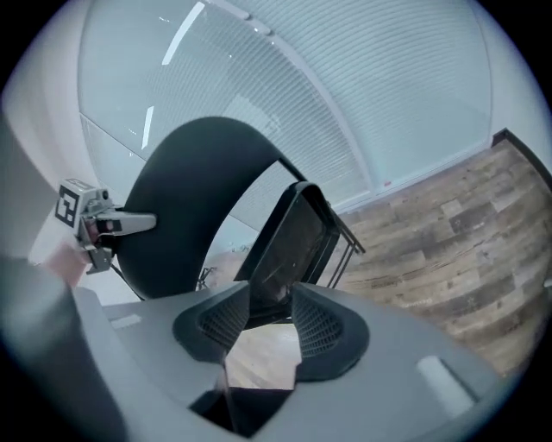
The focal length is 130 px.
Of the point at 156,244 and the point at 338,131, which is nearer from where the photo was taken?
the point at 156,244

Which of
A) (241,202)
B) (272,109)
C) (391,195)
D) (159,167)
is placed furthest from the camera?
(241,202)

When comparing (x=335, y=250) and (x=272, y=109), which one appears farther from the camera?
(x=335, y=250)

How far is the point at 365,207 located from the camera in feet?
2.841

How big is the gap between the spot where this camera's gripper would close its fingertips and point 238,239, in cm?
181.9

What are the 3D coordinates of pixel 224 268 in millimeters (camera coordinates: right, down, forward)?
(-870, 852, 2126)

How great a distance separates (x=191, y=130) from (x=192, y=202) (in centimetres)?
13.4

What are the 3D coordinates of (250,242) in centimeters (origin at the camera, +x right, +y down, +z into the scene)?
(-33.7, 32.2, 181.0)

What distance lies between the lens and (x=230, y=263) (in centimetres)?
204.4

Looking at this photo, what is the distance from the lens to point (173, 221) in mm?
203

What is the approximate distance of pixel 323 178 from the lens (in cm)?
79.5

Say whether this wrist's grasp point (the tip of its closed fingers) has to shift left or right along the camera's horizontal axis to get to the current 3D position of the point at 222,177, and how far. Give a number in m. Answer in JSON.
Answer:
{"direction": "left", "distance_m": 0.091}

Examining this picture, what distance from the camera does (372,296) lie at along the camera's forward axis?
0.566m

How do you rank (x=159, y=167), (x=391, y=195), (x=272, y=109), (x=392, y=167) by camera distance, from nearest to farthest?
(x=159, y=167) < (x=272, y=109) < (x=392, y=167) < (x=391, y=195)

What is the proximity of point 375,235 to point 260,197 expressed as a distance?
2.855ft

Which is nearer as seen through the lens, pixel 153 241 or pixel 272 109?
pixel 153 241

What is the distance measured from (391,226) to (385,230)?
4.6cm

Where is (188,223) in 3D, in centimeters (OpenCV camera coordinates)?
(-15.9, 0.7, 21.6)

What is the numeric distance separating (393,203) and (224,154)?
1.041 metres

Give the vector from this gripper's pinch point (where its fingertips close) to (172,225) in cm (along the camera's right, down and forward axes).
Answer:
(-17.7, -4.2, 9.6)

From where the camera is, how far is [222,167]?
0.224m

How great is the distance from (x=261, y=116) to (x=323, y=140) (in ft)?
1.097

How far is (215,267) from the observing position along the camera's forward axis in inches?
95.31

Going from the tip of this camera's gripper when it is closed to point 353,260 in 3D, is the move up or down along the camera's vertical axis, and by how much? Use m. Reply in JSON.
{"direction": "down", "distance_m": 0.213}

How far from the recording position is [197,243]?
0.745 ft

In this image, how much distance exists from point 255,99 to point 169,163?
1.810 feet

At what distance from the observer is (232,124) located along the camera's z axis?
211 millimetres
